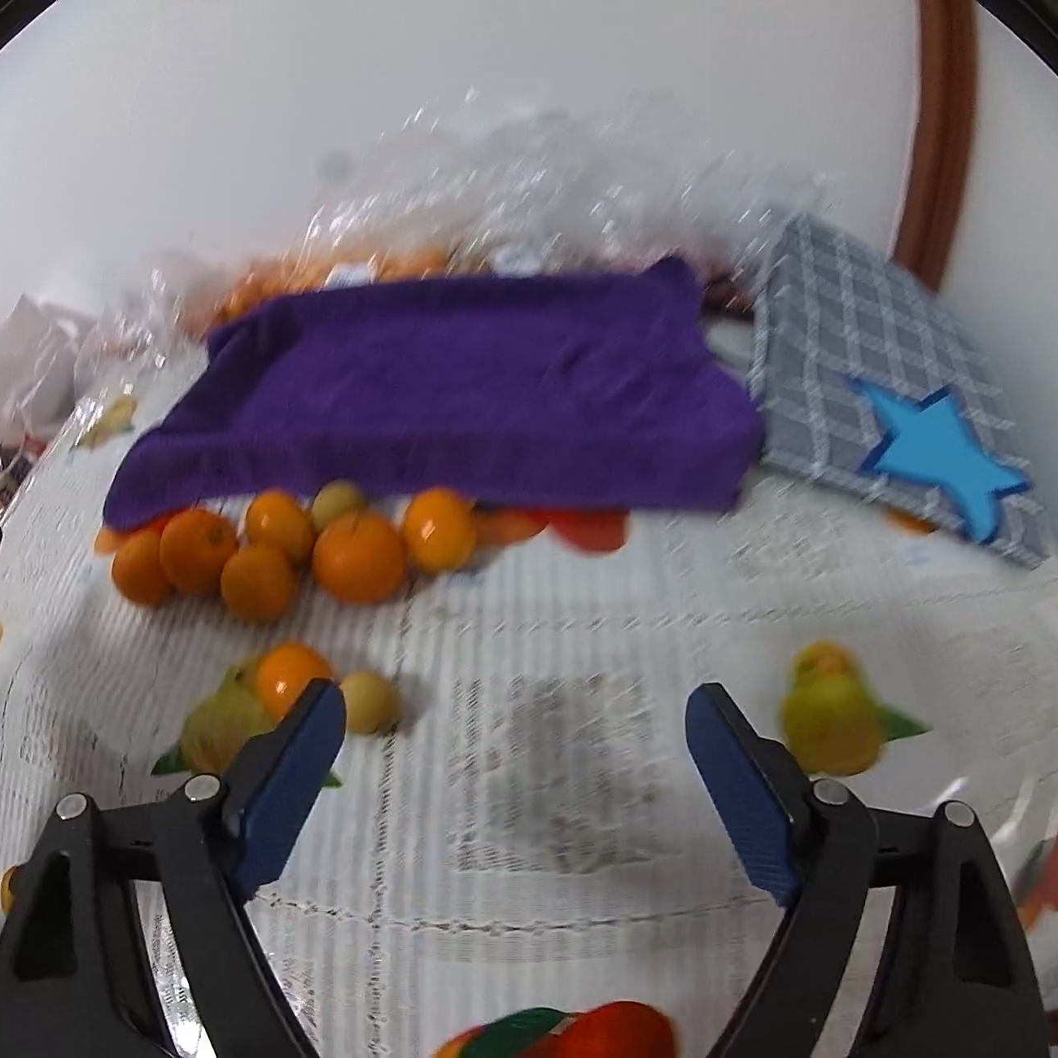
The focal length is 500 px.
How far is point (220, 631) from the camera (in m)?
0.206
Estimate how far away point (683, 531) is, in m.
0.233
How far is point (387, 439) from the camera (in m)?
0.230
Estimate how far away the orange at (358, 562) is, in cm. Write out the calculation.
Physical span ≈ 3.9 cm
Edges: (358, 511), (358, 603)
Span in the image = 603 − 511 = 92 px
Depth = focal length × physical span / span in the image = 500 × 3.9 / 92 = 21.2 cm
